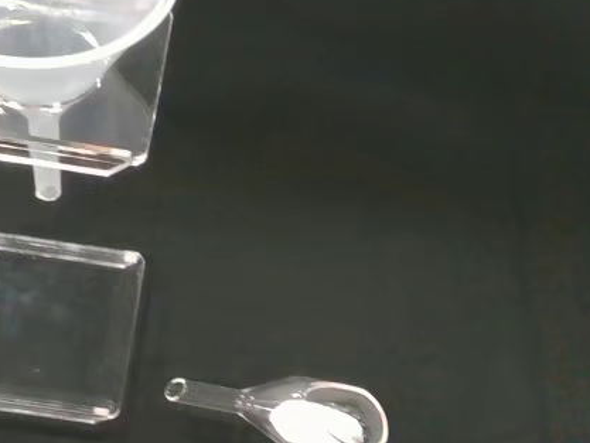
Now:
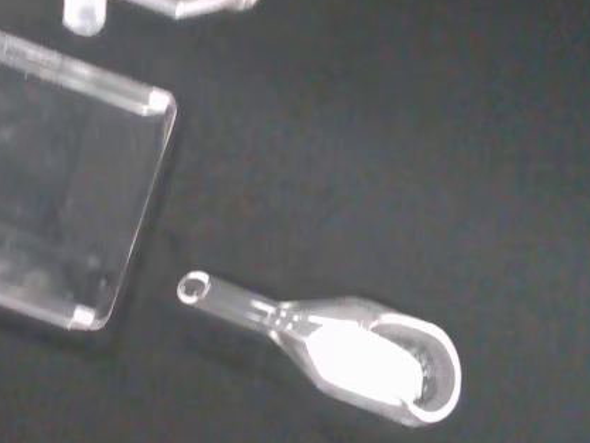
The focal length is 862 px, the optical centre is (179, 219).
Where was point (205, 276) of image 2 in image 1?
[183, 380]
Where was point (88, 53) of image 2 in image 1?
[75, 237]
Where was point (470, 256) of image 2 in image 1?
[381, 335]
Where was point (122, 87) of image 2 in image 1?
[103, 254]
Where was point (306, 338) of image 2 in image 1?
[267, 414]
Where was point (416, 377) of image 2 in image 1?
[357, 429]
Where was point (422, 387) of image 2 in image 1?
[362, 435]
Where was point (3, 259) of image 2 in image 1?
[36, 384]
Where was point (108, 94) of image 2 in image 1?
[94, 260]
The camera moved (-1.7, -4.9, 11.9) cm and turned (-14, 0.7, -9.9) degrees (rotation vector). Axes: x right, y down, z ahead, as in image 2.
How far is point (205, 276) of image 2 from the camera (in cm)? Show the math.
Same point in image 1: (183, 380)
Lens distortion: small
Corrected for the turn = (183, 380) rotated by (14, -0.7, 9.9) degrees = (163, 166)
Parallax in y = 166 - 276 = -110 px
Pixels from centre = 166 - 219 = -53 px
Depth = (focal length * move down - pixels from centre * move ahead) / parallax = (862 * (-4.9) - (-53) * 11.9) / (-110) = (-4223.8 - (-630.7)) / (-110) = -3593.1 / (-110) = 32.7 cm
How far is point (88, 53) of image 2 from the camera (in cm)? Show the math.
Same point in image 1: (75, 237)
Lens distortion: small
Corrected for the turn = (75, 237) rotated by (14, -0.7, 9.9) degrees = (78, 4)
Parallax in y = 4 - 53 = -49 px
Pixels from centre = 4 - 219 = -215 px
Depth = (focal length * move down - pixels from centre * move ahead) / parallax = (862 * (-4.9) - (-215) * 11.9) / (-49) = (-4223.8 - (-2558.5)) / (-49) = -1665.3 / (-49) = 34.0 cm
